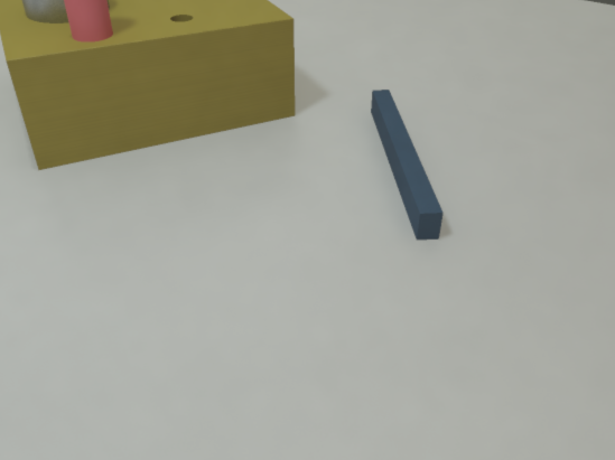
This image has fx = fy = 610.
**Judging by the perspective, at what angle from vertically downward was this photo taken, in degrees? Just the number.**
53

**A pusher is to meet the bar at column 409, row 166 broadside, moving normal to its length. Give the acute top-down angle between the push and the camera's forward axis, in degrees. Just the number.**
86

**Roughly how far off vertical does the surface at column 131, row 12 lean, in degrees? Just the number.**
90

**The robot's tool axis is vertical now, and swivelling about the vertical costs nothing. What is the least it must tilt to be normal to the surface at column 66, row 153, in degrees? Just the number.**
90

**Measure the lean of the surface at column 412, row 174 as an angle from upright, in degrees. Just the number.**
89

